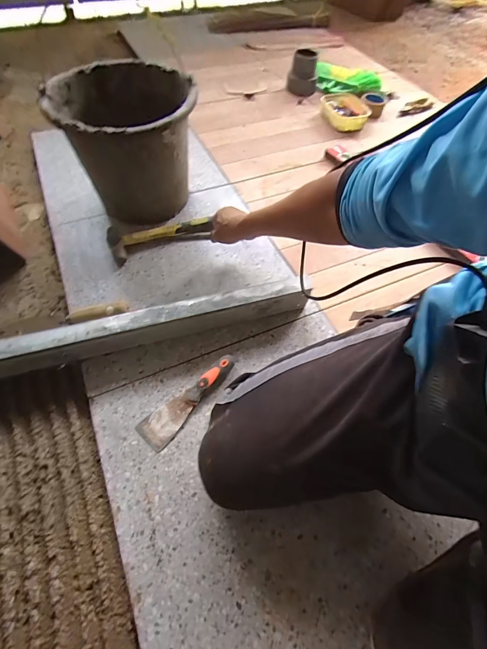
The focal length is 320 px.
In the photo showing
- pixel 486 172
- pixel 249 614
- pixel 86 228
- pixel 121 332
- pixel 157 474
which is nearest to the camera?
pixel 486 172

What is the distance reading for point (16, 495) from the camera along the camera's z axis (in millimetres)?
509

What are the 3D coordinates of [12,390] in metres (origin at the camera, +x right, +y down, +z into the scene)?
(-0.426, 0.122, 0.597)

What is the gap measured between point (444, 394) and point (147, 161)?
689 millimetres

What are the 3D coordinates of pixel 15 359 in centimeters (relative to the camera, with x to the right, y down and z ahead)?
(-39.8, 6.2, 56.4)

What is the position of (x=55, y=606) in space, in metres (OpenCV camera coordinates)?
(-0.256, 0.384, 0.440)

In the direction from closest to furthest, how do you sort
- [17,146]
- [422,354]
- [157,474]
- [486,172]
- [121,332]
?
1. [486,172]
2. [422,354]
3. [157,474]
4. [121,332]
5. [17,146]

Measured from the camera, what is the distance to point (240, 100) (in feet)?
4.047

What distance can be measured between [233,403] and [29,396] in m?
0.395

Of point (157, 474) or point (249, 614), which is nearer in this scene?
point (249, 614)

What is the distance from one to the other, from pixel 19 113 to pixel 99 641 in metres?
1.592

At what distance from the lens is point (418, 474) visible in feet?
1.079

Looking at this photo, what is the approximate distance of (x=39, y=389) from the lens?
0.600 metres

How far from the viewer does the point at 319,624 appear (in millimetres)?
432

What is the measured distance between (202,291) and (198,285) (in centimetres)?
1.8

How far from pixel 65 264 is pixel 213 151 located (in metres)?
0.592

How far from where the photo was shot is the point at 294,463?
1.254 feet

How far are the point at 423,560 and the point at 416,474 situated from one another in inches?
9.91

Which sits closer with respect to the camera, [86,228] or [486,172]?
[486,172]

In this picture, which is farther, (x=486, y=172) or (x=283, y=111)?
(x=283, y=111)

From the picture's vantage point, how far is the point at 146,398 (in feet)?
1.958

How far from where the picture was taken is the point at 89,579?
457 mm

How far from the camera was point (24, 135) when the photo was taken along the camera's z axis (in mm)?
1141
